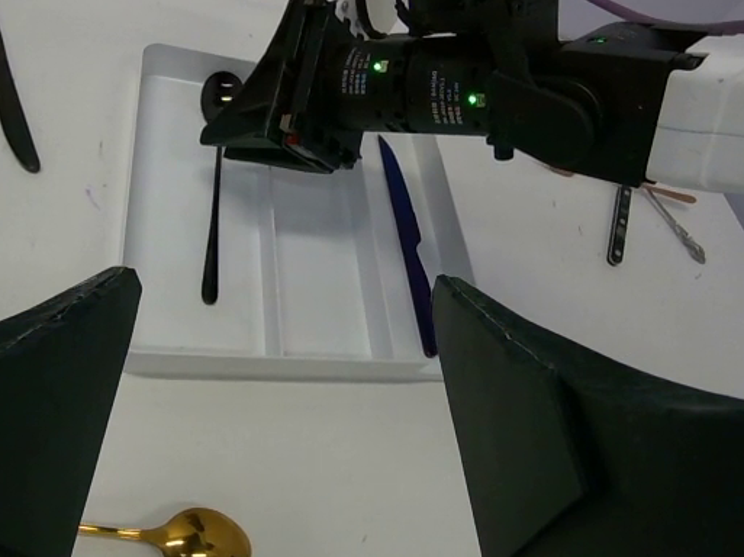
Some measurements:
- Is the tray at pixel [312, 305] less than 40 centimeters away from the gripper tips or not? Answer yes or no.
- yes
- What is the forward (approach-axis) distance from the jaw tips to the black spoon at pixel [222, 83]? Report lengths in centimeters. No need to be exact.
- 31 centimeters
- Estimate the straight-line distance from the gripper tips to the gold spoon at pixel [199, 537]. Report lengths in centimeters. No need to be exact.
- 23 centimeters
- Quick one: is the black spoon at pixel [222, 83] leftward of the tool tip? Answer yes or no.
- yes
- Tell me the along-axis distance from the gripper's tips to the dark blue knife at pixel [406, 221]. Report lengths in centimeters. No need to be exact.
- 23 centimeters
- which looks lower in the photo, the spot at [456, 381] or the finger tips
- the spot at [456, 381]
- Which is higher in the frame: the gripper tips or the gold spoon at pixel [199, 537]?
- the gripper tips
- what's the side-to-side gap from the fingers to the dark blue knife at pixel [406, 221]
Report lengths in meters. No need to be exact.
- right by 0.09 meters
